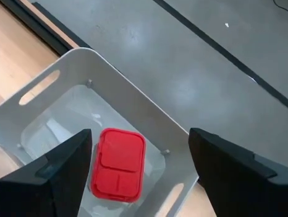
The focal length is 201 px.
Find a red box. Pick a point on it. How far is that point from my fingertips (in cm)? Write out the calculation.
Where the fingertips would meet: pixel (138, 140), depth ≈ 10.9 cm
Red box: pixel (119, 164), depth ≈ 18.9 cm
Forward = object depth − fingertip depth = 18.9 − 10.9 = 8.0 cm
Right of the fingertips ≈ -1.0 cm
Down from the fingertips ≈ 3.6 cm
Distance = √(forward² + right² + down²) = √(8.0² + (-1.0)² + 3.6²) = 8.8 cm
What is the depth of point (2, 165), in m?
0.242
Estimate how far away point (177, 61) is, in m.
1.442
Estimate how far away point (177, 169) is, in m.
0.243
